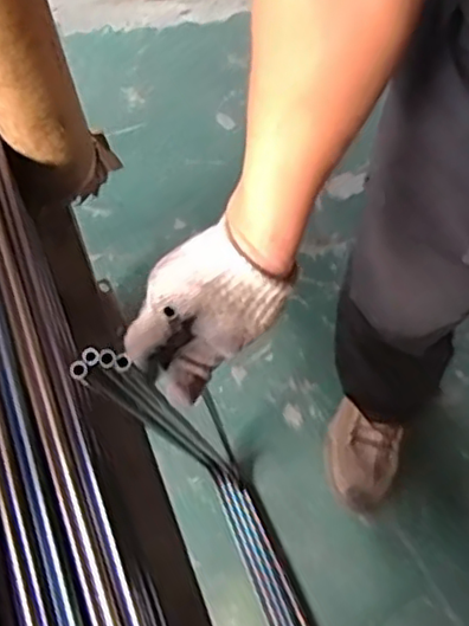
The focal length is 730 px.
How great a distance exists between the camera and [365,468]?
4.071ft

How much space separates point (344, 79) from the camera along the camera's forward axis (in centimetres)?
45.5

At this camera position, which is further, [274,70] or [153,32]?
[153,32]

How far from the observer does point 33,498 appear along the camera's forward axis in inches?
29.57

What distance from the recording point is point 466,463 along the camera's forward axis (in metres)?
1.269

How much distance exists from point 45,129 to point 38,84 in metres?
0.065

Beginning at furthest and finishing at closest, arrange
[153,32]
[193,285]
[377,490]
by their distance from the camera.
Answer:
[153,32]
[377,490]
[193,285]

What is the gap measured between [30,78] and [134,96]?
3.207 ft

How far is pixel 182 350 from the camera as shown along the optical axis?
1.790ft

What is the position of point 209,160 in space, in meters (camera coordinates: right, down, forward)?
(-0.050, -0.307, 1.431)

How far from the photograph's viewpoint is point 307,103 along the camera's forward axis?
18.30 inches

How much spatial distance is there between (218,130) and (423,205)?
3.007 feet

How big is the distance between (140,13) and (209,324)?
1270 mm

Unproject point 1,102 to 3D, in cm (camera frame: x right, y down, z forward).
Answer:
(-20.5, -18.5, 60.7)

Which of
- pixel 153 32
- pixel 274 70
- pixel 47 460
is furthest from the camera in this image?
pixel 153 32

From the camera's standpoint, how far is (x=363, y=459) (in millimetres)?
1244

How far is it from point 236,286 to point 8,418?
1.127 feet

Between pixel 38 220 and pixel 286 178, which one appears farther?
pixel 38 220

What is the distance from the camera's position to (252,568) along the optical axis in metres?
1.228

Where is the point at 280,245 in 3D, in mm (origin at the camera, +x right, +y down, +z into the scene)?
(32, -50, 522)

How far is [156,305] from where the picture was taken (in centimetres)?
54.2

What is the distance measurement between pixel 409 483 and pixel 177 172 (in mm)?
686

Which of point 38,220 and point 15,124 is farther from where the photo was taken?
point 38,220
